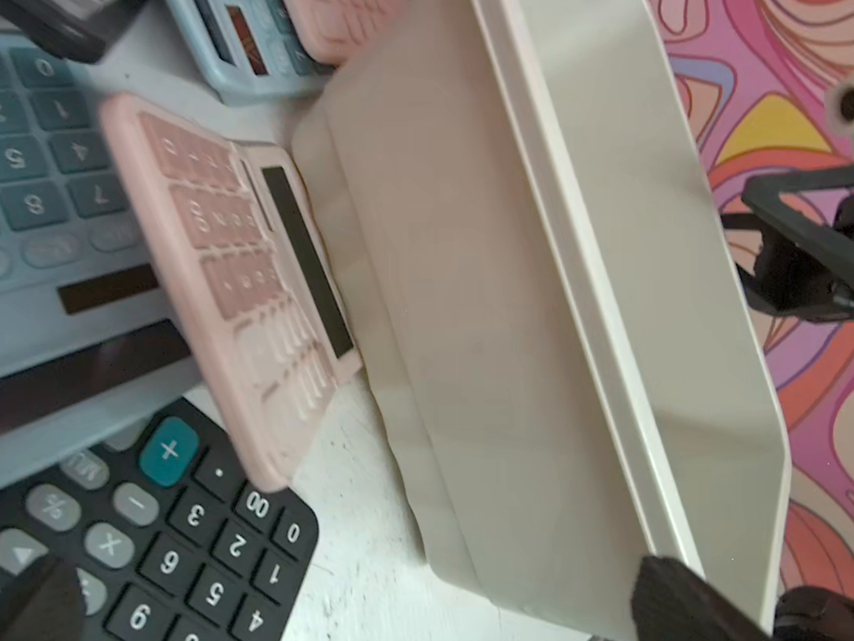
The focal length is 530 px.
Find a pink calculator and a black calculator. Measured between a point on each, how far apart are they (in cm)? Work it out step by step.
Pink calculator: at (217, 193), depth ~ 18.5 cm
Black calculator: at (191, 551), depth ~ 19.7 cm
Offset across the image ~ 12.3 cm
Depth offset = 19.7 - 18.5 = 1.2 cm
Straight-line distance = sqrt(offset across the image**2 + depth offset**2) = sqrt(12.3**2 + 1.2**2) = 12.4 cm
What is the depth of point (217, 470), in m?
0.213
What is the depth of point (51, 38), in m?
0.163
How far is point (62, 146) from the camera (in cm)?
19.3
